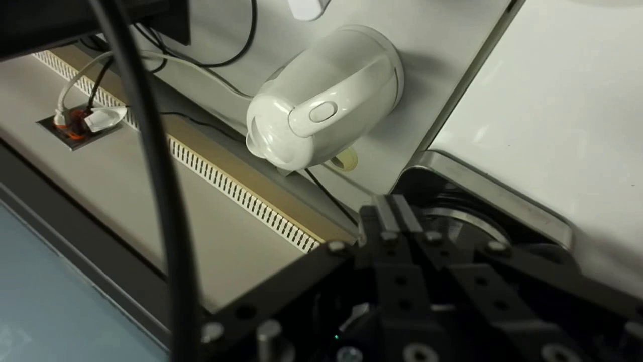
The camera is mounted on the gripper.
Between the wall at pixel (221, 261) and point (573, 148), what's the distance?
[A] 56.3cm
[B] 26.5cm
A
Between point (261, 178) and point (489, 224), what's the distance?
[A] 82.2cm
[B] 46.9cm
B
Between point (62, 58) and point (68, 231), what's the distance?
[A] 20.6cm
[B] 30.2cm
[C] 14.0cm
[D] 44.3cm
D
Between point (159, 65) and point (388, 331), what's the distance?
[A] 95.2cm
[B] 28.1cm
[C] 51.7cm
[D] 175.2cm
A
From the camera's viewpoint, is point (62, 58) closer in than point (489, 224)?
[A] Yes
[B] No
B
